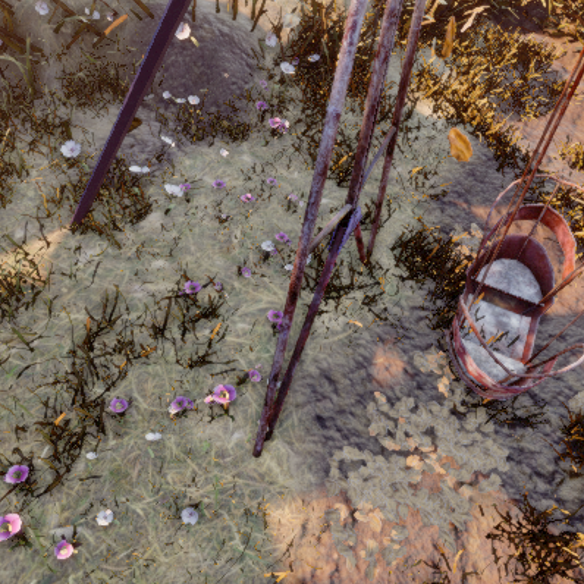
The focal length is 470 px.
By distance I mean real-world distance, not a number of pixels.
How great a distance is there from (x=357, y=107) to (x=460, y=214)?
2.78 meters

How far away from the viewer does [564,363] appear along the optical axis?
5.53 meters

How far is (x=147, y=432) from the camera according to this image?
4416 mm

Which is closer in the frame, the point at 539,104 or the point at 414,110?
the point at 414,110

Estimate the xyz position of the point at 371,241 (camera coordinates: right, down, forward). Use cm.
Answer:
(103, -64, 589)

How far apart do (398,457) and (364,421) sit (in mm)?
472

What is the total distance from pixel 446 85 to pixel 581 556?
8.08 m

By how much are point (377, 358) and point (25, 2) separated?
8296 millimetres

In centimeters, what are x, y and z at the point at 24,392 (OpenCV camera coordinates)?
(-249, 94, 460)

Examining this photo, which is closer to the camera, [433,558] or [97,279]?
[433,558]

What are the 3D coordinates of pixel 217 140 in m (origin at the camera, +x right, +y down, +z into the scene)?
(-1.18, -2.48, 7.78)

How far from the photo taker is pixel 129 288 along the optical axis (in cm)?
554

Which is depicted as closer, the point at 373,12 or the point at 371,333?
the point at 371,333

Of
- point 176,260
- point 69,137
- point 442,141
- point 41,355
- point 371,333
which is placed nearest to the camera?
point 41,355

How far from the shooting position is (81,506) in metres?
3.96

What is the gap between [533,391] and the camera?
5241 mm

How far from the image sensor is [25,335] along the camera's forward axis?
4.81 metres

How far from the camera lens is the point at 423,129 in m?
7.90

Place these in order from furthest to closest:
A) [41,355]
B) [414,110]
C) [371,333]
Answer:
[414,110], [371,333], [41,355]

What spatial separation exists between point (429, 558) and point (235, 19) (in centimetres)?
886

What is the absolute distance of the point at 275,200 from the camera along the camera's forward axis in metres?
6.83

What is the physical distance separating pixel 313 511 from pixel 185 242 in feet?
11.8

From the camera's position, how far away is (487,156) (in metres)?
7.53
